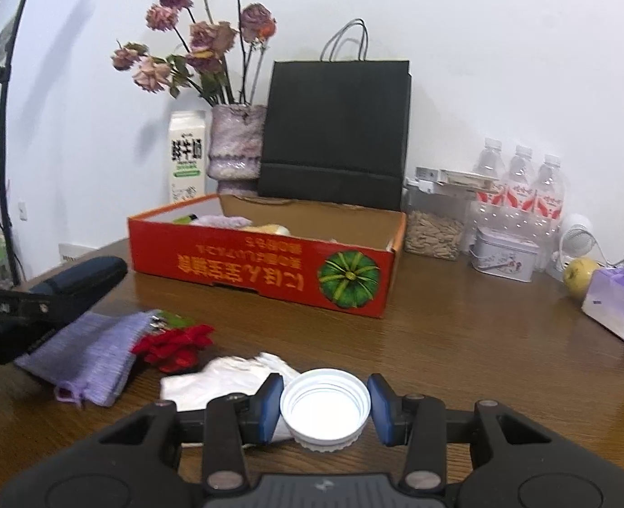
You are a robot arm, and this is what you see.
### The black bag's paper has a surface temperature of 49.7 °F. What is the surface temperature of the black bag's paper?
The black bag's paper has a surface temperature of 49.7 °F.

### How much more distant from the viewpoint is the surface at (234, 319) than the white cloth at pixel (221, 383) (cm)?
11 centimeters

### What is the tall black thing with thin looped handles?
It is a black paper shopping bag.

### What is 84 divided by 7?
It's 12

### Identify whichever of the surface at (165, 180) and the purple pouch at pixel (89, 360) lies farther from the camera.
the surface at (165, 180)

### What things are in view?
Cardboard box, paper bag, vase of flowers, carton, bottles, cloth, pouch, cap, tin

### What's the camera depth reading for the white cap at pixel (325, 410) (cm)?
12 centimeters

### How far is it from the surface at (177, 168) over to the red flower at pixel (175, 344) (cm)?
49 centimeters

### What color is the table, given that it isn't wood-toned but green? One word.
Brown

